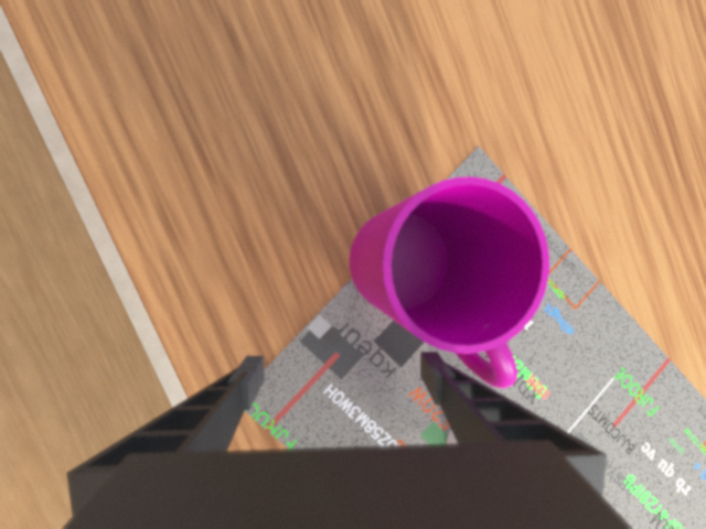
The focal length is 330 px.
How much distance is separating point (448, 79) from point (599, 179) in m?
0.128

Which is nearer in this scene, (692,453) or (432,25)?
(432,25)

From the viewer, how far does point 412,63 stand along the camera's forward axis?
213 millimetres

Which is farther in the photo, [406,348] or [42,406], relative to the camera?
[42,406]

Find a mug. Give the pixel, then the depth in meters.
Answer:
[457, 270], 0.201 meters

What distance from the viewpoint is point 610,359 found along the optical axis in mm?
240

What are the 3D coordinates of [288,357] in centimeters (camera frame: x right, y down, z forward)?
(-4.0, 5.7, 20.6)

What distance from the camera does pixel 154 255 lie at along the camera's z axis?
0.194 metres

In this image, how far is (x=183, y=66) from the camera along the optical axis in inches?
7.62

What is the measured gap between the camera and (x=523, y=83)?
0.225m

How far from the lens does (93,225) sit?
81.4 cm

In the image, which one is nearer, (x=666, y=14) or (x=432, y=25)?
(x=432, y=25)

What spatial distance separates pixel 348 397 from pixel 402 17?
243 millimetres

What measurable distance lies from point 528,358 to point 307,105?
0.222m

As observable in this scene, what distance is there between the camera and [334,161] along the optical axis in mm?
208

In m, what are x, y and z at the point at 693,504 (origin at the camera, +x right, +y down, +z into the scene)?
(0.258, 0.182, 0.254)

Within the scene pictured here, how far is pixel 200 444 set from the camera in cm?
8.4

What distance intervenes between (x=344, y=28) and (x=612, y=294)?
257 mm
